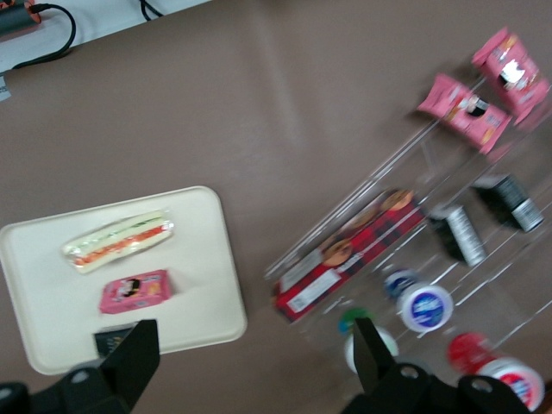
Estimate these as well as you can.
To grab the pink snack packet at pixel (x=451, y=103), do I steer left or right? Return JSON.
Answer:
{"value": "right"}
How much reach is still needed along the approach axis to get level with the pink snack packet at pixel (x=451, y=103) (inches)? Return JSON.
Answer:
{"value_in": 13.1}
